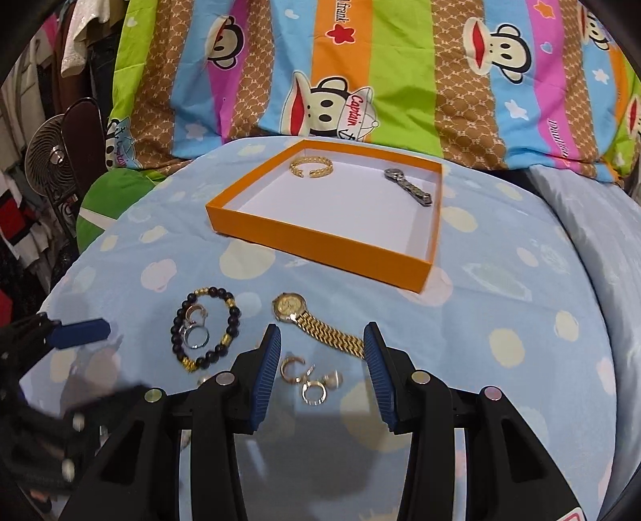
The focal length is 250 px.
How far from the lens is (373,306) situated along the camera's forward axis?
6.82 inches

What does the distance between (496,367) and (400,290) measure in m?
0.09

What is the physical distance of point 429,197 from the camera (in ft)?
0.85

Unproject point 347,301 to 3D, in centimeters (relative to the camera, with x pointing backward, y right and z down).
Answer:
(-17.7, 1.9, 2.9)

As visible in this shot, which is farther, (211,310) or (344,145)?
(344,145)

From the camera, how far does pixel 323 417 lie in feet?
0.40

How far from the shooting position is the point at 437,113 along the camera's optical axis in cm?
42.2

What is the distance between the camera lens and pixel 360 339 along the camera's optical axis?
154 millimetres

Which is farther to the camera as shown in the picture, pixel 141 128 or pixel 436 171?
pixel 141 128

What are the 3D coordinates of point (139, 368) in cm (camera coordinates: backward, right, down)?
(-13.9, -13.8, 8.0)

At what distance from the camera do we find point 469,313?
0.16 metres

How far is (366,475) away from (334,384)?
60mm

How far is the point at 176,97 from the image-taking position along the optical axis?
1.480ft

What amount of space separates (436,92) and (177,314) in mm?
576

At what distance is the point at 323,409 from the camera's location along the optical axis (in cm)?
12.4

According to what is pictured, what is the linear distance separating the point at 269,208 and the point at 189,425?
238 millimetres

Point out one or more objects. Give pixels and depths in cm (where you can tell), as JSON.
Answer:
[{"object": "gold bangle", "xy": [311, 166]}, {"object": "silver watch", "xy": [407, 186], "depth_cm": 28.5}, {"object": "orange tray", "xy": [321, 253], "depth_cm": 19.6}, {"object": "striped cartoon-monkey quilt", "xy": [361, 80], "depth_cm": 43.8}, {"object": "fan", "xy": [51, 156]}, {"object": "gold watch", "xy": [288, 307], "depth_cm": 17.1}]

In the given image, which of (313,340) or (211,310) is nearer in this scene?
(313,340)
